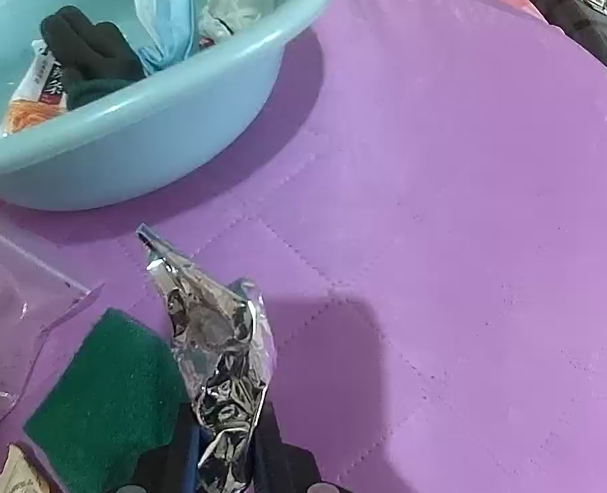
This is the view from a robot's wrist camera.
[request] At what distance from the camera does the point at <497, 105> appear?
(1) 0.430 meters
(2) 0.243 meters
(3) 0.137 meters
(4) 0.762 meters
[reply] 2
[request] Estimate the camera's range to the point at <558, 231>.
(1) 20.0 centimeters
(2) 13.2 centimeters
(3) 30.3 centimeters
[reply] 1
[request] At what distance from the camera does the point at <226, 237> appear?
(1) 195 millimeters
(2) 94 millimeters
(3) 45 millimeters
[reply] 1
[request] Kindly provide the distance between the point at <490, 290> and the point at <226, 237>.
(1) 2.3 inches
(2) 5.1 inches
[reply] 2
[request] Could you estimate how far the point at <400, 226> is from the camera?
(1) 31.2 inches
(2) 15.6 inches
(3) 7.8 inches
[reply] 3
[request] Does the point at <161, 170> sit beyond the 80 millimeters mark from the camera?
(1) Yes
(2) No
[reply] 1
